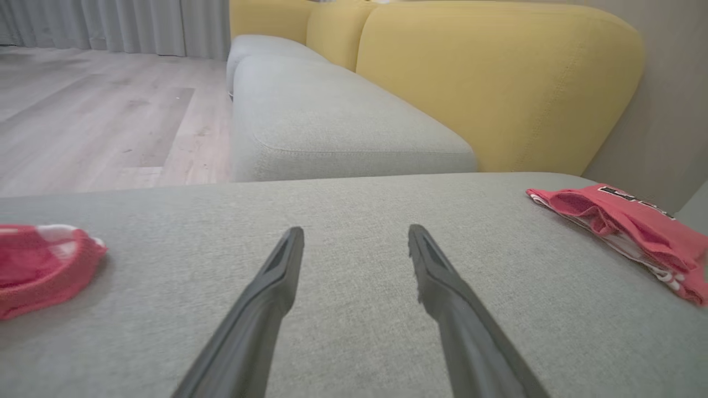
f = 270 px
(1) From the camera, how far is the spot at pixel 90,64?
A) 213.0cm
B) 331.1cm
C) 514.7cm
Solution: A
(2) From the camera, how far is the spot at pixel 390,101?
A) 44.8cm
B) 83.9cm
Solution: B
(3) From the camera, how far is the garment seen at 624,227?
A) 51.5cm
B) 26.4cm
C) 13.5cm
Solution: B
